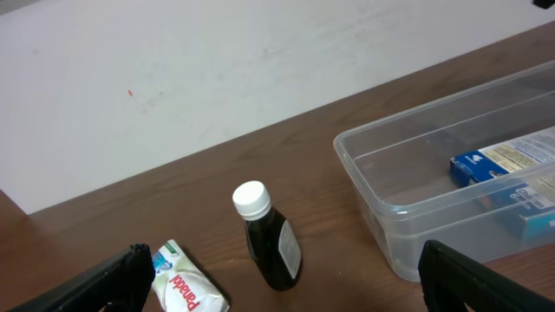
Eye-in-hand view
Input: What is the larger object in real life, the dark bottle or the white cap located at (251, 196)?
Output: The dark bottle.
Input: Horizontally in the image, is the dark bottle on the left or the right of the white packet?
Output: Right.
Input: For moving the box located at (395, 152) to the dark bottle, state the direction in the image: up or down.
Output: Down.
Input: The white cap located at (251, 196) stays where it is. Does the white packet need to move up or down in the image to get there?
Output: Up.
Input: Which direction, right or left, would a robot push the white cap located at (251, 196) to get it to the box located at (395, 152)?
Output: Right.
